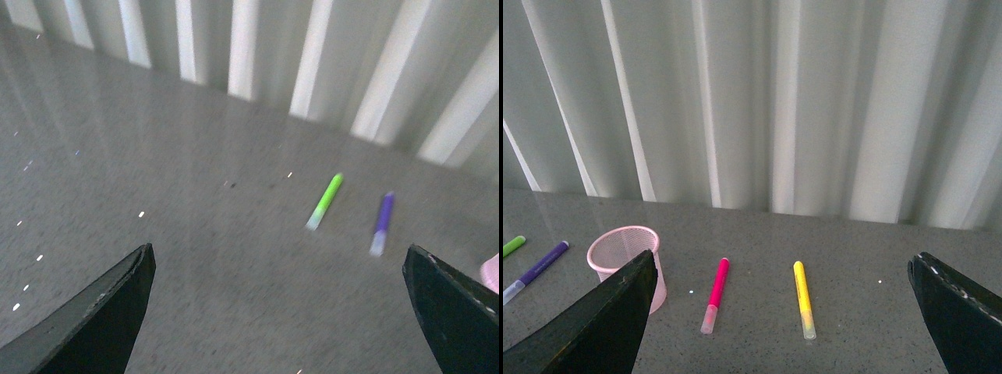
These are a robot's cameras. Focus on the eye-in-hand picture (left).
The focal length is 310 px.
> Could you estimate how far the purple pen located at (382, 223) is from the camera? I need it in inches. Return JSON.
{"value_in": 18.7}
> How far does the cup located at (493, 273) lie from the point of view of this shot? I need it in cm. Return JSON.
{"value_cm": 42.1}
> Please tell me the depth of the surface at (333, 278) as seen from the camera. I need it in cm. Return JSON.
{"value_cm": 40.0}
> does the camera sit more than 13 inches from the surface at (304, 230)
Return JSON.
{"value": true}
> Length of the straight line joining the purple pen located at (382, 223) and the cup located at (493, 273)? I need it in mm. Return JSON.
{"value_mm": 153}
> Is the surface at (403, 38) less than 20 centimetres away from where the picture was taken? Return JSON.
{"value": false}
